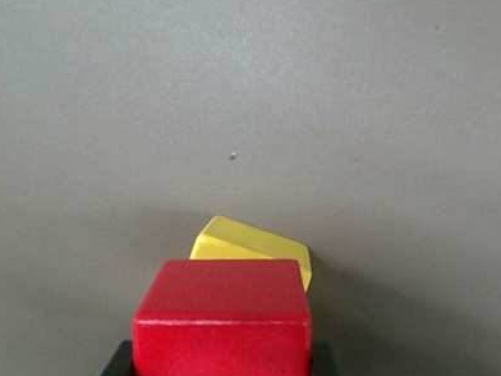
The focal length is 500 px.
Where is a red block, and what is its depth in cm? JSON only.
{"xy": [223, 360], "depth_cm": 13.5}
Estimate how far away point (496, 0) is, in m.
0.231
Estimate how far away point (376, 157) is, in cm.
24.2
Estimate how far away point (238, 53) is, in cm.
24.1
